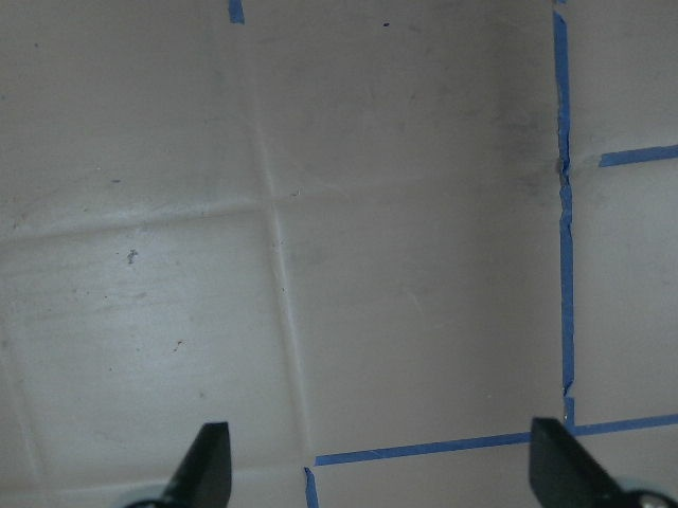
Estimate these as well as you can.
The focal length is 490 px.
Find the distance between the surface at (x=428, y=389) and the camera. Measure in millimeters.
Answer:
Approx. 438 millimeters
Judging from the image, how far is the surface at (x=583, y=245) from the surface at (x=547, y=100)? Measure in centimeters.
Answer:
Approx. 12 centimeters
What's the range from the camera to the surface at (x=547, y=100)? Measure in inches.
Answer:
Approx. 15 inches
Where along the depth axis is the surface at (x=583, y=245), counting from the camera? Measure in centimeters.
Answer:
Approx. 41 centimeters
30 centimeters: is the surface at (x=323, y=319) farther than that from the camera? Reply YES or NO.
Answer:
YES
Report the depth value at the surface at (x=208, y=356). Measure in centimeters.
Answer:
Approx. 43 centimeters
